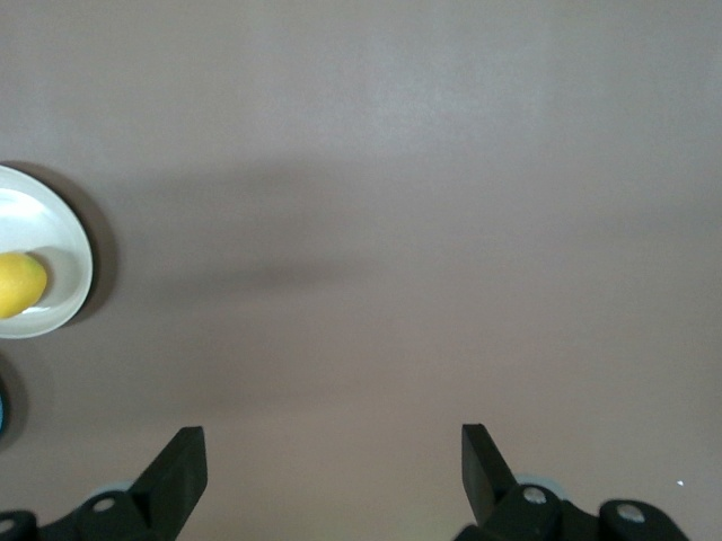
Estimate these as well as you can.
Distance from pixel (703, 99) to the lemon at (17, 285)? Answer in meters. about 0.791 meters
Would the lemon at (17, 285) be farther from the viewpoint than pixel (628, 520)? yes
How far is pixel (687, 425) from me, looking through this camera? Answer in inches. about 24.7 inches
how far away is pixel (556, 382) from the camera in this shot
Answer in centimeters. about 59.3 centimeters
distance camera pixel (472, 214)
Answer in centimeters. about 51.9 centimeters
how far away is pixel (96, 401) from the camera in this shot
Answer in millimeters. about 565 millimeters
